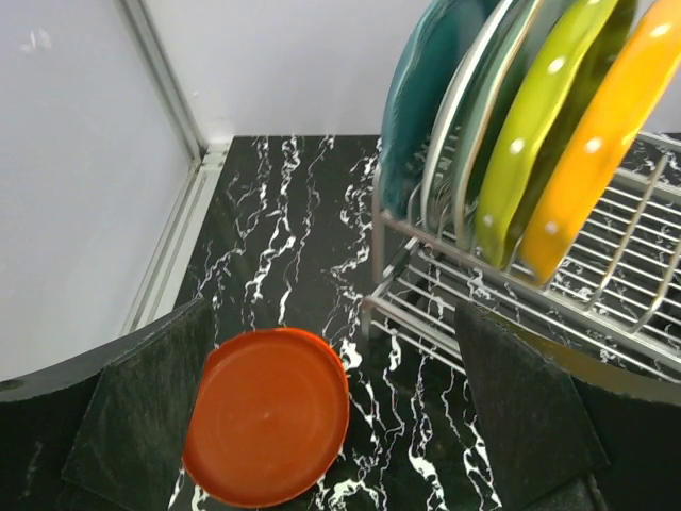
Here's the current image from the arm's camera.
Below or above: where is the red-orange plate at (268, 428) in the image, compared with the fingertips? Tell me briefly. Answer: The red-orange plate at (268, 428) appears below the fingertips in the image.
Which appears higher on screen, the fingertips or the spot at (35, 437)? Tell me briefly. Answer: The fingertips are higher in the image.
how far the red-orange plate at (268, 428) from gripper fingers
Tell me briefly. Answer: 12.7 inches from the fingertips.
